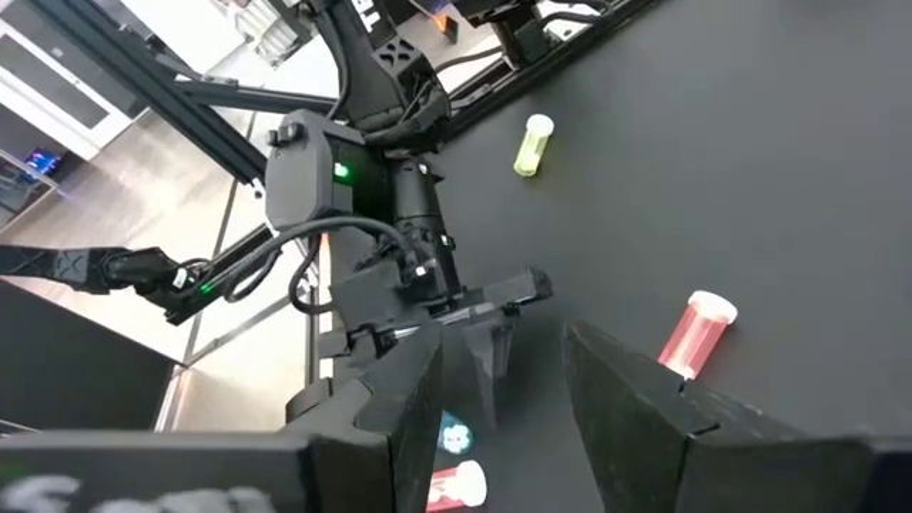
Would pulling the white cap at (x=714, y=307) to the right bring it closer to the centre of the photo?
no
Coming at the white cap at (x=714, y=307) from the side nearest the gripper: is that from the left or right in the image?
left
